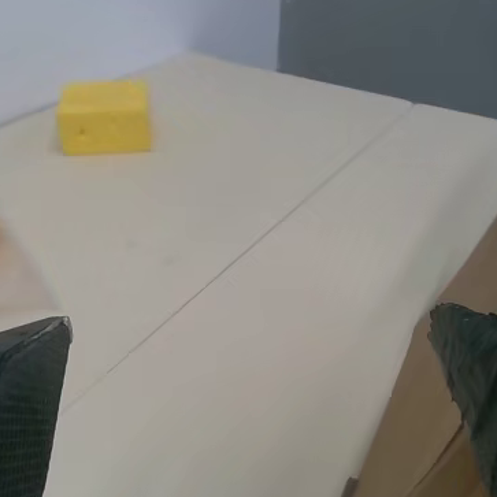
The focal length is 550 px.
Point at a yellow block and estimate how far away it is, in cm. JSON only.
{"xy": [102, 115], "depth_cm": 57.9}
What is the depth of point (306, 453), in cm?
30.8
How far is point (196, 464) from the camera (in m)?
0.305
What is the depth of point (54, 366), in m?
0.093
